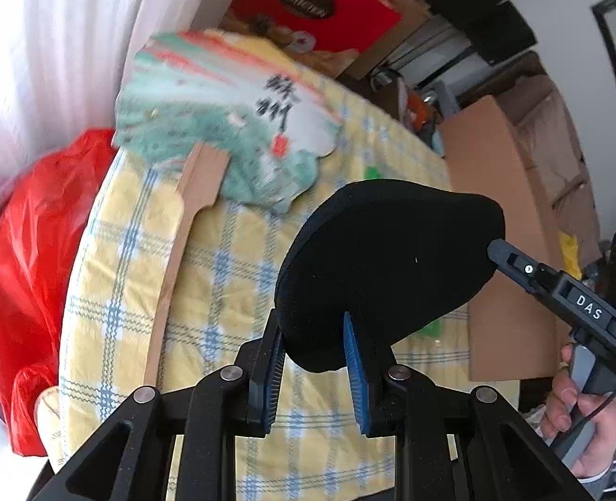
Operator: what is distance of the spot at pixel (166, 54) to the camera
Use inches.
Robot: around 7.0 inches
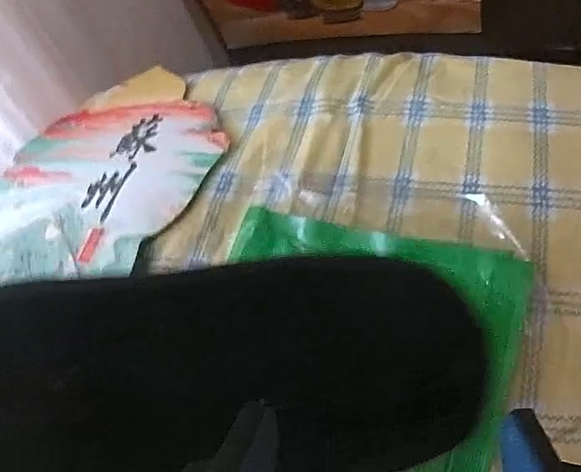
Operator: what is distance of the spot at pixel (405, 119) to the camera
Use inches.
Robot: around 9.3 inches
